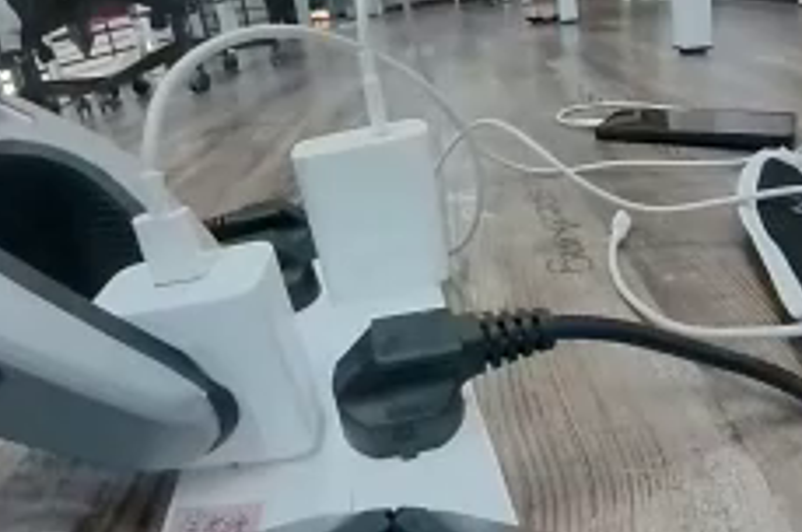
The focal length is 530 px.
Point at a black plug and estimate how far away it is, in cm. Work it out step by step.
Location: (401, 376)
Edge pixels: (348, 439), (482, 315)
Size in the image = sqrt((482 - 348)^2 + (439 - 315)^2) = 183 px
Physical size: about 4.8 cm
Depth = focal length * physical size / size in the image = 530 * 4.8 / 183 = 13.9 cm
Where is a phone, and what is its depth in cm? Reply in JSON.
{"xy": [744, 131], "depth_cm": 36.7}
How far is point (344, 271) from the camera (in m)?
0.203
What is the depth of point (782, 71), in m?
0.612
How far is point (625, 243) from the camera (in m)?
0.273
